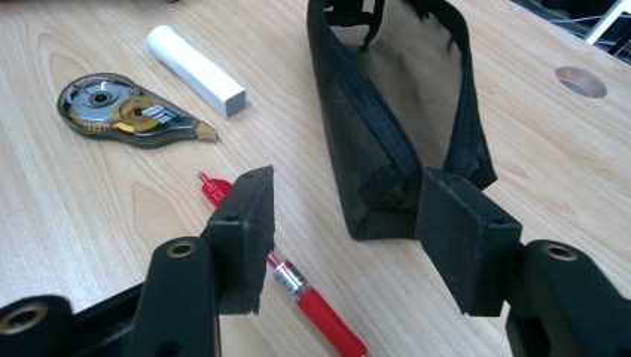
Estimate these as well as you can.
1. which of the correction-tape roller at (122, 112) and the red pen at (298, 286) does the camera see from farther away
The correction-tape roller
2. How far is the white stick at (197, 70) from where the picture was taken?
Roughly 22.7 cm
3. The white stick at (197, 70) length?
Roughly 9.1 cm
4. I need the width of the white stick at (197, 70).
Roughly 2.4 cm
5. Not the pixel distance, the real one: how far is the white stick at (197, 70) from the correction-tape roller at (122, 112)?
Roughly 5.6 cm
